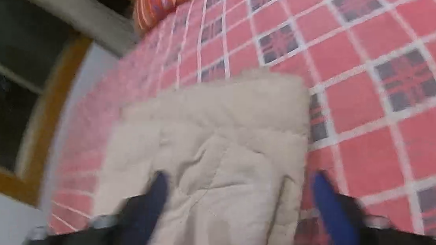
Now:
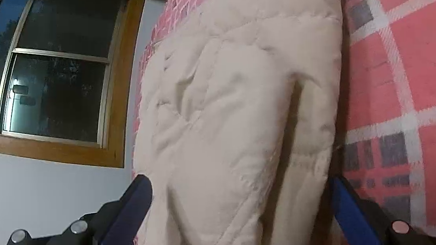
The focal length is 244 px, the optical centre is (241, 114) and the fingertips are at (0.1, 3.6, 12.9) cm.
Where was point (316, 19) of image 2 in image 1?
[295, 137]
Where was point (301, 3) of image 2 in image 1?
[286, 123]
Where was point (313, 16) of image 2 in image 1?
[293, 134]
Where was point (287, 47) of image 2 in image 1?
[274, 154]
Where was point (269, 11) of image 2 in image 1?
[261, 123]
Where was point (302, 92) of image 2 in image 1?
[284, 186]
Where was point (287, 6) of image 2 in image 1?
[276, 123]
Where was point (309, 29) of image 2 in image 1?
[290, 144]
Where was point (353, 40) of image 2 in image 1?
[309, 149]
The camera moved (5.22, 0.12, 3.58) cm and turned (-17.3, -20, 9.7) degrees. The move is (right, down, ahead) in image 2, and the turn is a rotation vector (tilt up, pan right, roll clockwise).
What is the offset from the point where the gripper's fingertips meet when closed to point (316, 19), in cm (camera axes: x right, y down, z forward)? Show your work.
Match in image 1: (295, 137)
Lens distortion: too large to triangulate
Estimated depth ≈ 11.1 cm
Right of the camera ≈ 3.7 cm
Down from the camera ≈ -4.7 cm
Offset = (right, down, depth) - fingertips = (3.7, -4.7, 11.1) - (0.1, 3.6, 12.9) = (3.6, -8.3, -1.8) cm
Is that point where the fingertips would close? no
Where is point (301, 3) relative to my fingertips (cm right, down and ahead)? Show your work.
Match in image 1: (286, 123)
Lens distortion: too large to triangulate
Estimated depth ≈ 11.6 cm
Right of the camera ≈ 3.2 cm
Down from the camera ≈ -5.8 cm
Offset = (right, down, depth) - fingertips = (3.2, -5.8, 11.6) - (0.1, 3.6, 12.9) = (3.1, -9.4, -1.3) cm
Is that point where the fingertips would close? no
